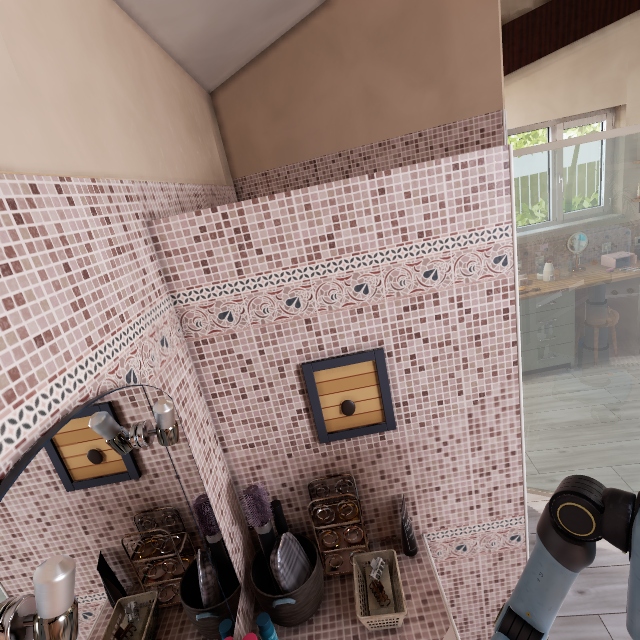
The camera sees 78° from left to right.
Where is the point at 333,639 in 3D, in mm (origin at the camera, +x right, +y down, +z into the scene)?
(39, 934, 1145)

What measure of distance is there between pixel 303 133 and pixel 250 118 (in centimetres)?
35.0

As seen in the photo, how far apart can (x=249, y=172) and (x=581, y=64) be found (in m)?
3.152

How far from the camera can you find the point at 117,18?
115.5 cm

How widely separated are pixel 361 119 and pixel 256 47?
0.640 meters

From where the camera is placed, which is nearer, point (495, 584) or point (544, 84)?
point (495, 584)

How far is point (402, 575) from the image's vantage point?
128.4cm

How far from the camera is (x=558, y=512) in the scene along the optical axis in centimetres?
78.2

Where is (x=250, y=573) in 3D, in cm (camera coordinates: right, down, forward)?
(-21.8, 79.6, 123.0)

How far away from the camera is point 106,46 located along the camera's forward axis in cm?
104.4

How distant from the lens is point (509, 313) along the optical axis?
1.158 metres

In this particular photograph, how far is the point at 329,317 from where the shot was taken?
1144 millimetres

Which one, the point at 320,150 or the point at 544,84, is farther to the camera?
the point at 544,84

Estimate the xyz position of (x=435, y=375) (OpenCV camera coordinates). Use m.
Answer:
(0.358, 0.172, 1.215)

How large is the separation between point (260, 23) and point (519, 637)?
2.285 meters

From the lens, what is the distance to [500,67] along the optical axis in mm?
1599

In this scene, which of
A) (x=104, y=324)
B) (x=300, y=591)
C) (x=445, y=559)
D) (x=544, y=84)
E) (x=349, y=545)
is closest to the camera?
(x=104, y=324)

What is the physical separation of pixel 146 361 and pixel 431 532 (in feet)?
3.820

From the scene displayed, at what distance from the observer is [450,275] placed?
111.6cm

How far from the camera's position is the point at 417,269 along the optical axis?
110.7 centimetres

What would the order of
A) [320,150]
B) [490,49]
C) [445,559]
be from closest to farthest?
[445,559] → [490,49] → [320,150]

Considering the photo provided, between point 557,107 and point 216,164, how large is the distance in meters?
3.170

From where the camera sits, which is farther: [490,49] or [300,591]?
[490,49]
